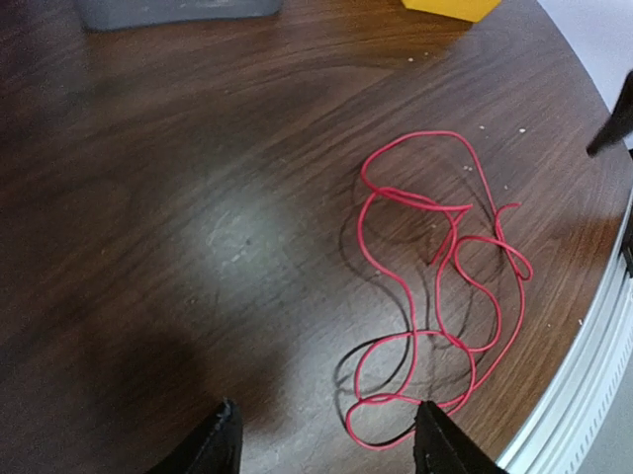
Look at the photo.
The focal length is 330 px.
> Before approaching the yellow bin at pixel (467, 14), how far must I move horizontally and vertically to be lined up?
Approximately 133 mm right and 189 mm up.
> Report the distance the grey bin at pixel (102, 15) lies ahead of the fingertips along the gripper's heading.
That'd be 100 mm.
> What left-right shift would put the TCP in line with the grey bin at pixel (102, 15)?
Estimate: 124 mm left.
> How far does the hand have to reach forward to get level with the yellow bin at pixel (467, 14)?
I'd say 256 mm.
